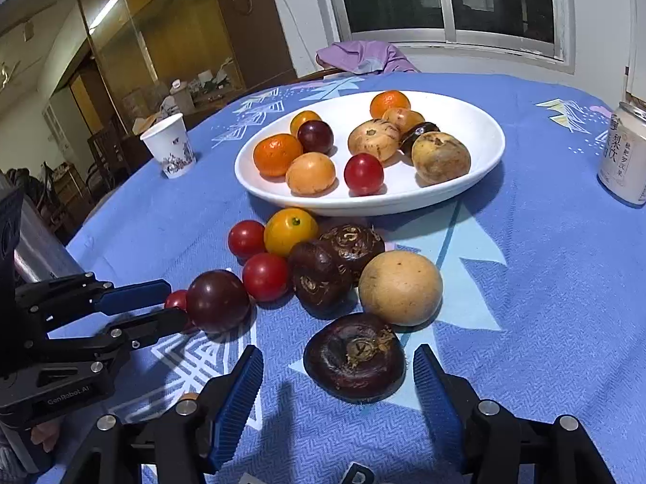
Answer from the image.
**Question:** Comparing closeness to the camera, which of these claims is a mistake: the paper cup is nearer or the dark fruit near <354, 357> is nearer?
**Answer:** the paper cup is nearer

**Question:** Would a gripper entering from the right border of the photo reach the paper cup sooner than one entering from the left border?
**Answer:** no

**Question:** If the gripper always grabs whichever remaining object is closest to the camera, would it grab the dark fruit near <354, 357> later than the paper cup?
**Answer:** no

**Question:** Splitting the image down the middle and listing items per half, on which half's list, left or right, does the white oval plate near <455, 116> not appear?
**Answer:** left

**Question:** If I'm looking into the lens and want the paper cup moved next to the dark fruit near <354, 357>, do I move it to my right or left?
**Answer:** left

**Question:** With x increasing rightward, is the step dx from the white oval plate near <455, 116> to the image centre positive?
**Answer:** no

